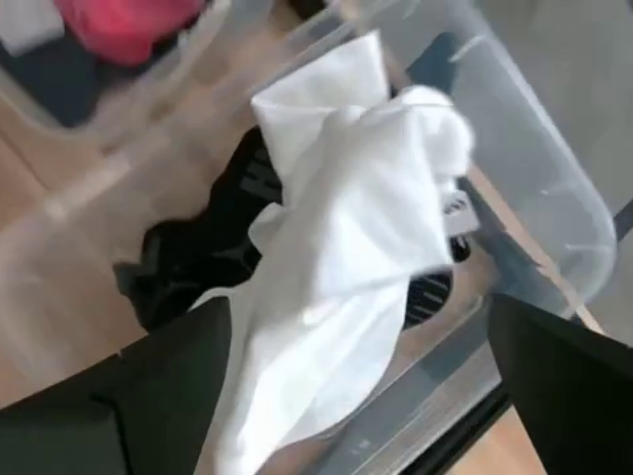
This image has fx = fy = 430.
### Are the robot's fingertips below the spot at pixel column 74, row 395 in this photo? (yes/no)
no

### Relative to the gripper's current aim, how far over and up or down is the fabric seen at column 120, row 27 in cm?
11.8 centimetres left, 8.2 centimetres up

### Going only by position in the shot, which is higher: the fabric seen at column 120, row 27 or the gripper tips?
the fabric seen at column 120, row 27

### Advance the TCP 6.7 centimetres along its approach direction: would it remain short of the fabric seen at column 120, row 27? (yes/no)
yes

